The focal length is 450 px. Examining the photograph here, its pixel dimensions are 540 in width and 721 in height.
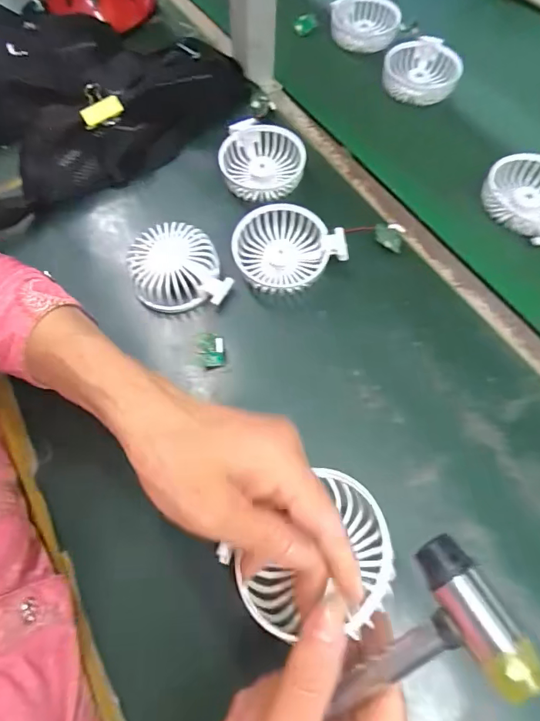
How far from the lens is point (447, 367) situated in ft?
1.339

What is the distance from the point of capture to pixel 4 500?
1.006 ft

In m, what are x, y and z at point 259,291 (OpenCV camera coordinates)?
(-0.011, -0.070, 0.422)

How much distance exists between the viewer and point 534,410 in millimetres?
393

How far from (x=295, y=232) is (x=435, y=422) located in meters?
0.211

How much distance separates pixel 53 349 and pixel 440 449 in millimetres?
300

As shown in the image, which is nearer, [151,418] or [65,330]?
[151,418]

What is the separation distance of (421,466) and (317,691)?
0.634 ft

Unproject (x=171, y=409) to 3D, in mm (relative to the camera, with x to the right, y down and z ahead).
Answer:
(-52, 22, 236)

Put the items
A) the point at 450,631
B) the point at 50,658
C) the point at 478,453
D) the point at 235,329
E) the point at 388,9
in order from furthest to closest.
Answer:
1. the point at 388,9
2. the point at 235,329
3. the point at 478,453
4. the point at 50,658
5. the point at 450,631

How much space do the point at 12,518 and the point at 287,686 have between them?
197 millimetres

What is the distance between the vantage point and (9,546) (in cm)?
29.4

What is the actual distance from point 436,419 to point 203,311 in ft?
0.732

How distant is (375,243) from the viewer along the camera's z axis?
16.54 inches

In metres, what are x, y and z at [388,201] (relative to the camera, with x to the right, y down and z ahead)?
(0.127, -0.175, 0.466)

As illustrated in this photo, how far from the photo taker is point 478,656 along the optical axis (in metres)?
0.223

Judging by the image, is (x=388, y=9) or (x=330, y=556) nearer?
(x=330, y=556)

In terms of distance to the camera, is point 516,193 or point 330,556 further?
point 516,193

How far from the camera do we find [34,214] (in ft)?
1.494

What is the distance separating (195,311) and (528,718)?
36.7 centimetres

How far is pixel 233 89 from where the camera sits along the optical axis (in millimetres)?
474

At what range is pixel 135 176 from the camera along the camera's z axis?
1.530 feet

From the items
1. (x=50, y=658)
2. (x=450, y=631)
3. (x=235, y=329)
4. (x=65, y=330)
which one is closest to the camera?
(x=450, y=631)
